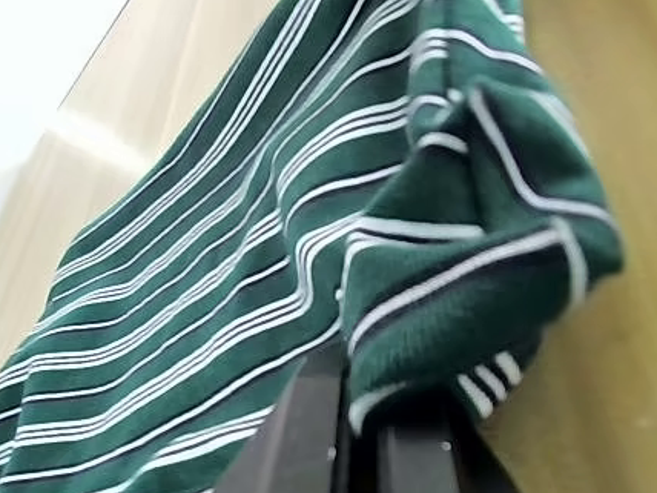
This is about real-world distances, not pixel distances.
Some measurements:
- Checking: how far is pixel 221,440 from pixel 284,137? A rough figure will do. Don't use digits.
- One hundred four millimetres.
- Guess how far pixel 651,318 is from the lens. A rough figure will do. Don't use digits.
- Ninety-two millimetres.
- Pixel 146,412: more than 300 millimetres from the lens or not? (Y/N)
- N.
